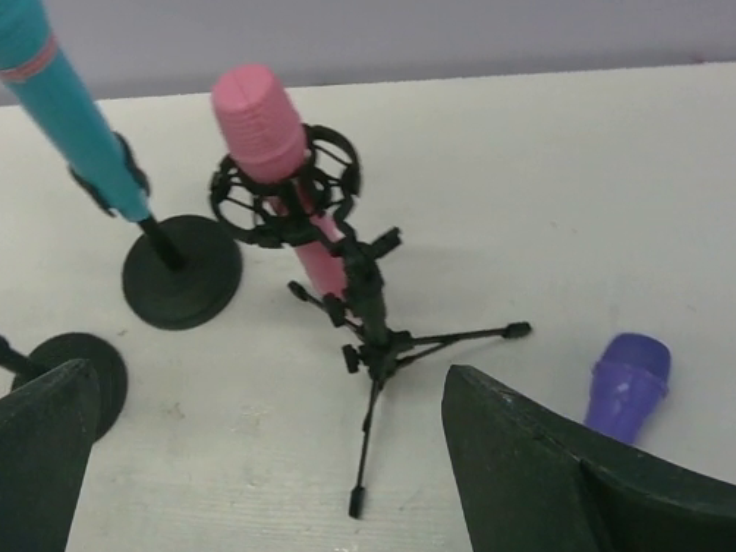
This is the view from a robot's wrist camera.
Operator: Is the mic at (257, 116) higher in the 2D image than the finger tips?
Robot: yes
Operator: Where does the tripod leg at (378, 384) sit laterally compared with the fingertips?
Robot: 7.6cm right
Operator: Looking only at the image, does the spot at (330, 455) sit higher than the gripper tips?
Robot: no
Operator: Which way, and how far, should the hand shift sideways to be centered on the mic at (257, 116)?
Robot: 0.9cm left
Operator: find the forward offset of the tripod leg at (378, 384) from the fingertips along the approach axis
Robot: 17.1cm
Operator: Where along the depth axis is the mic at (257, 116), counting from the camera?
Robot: 33.7cm
